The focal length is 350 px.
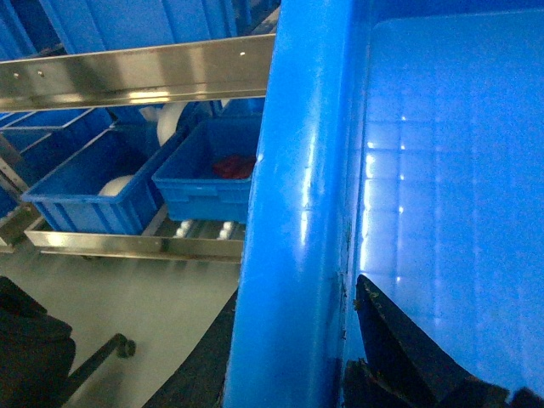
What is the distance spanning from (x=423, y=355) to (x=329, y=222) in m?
0.03

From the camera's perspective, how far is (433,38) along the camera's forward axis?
0.25 m

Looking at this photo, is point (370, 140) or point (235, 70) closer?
point (370, 140)

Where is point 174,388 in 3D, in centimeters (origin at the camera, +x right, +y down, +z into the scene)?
(-2.0, 3.3, 6.4)

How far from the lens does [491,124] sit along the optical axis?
0.747 feet

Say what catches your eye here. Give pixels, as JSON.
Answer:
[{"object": "steel rack beam", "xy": [137, 71]}]

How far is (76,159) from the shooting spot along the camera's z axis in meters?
1.18

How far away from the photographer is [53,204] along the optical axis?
39.98 inches

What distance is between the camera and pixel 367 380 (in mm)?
80

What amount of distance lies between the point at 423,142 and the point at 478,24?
10.5cm

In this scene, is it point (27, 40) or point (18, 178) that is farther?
point (18, 178)

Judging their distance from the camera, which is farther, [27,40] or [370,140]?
[27,40]

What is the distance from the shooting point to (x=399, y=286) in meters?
0.21

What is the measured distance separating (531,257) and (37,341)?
92.4 centimetres

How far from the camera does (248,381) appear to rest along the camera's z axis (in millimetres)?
62

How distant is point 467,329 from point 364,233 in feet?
0.25

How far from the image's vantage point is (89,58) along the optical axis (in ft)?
1.93

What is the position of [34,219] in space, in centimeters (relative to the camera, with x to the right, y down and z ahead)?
(-87.1, 2.9, 120.7)
